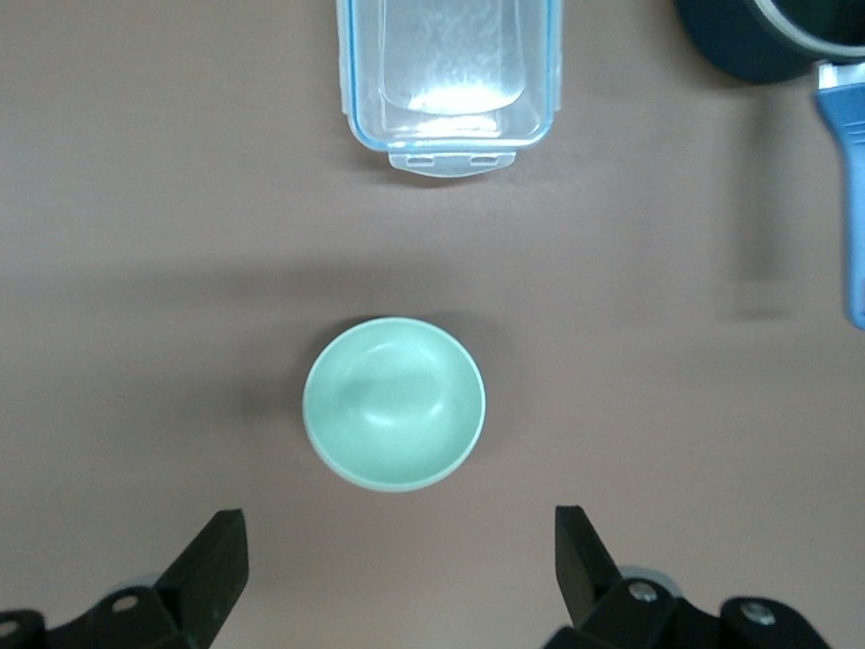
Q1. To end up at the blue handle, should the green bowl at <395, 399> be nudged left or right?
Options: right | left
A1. right

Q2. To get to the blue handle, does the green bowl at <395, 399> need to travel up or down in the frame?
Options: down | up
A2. up

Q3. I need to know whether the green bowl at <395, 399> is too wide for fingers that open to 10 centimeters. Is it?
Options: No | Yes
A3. Yes

